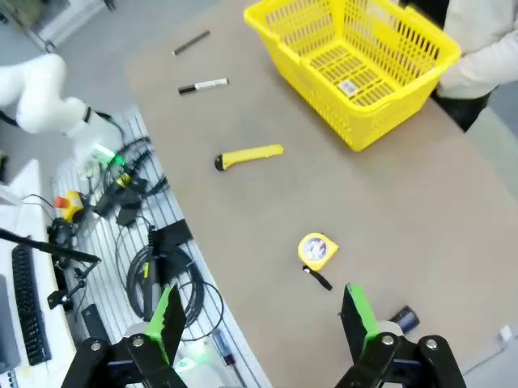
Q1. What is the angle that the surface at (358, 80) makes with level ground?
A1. Approx. 2°.

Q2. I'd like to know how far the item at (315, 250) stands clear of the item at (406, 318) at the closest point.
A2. Approx. 14.9 cm.

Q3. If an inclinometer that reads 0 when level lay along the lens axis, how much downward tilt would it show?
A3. Approx. 65°.

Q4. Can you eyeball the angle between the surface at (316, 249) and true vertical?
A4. Approx. 88°.

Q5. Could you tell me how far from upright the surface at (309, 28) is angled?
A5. Approx. 6°.

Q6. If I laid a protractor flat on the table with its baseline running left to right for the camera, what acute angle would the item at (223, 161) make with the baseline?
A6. Approx. 12°.

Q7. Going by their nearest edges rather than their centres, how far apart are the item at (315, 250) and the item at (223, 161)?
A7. Approx. 17.8 cm.

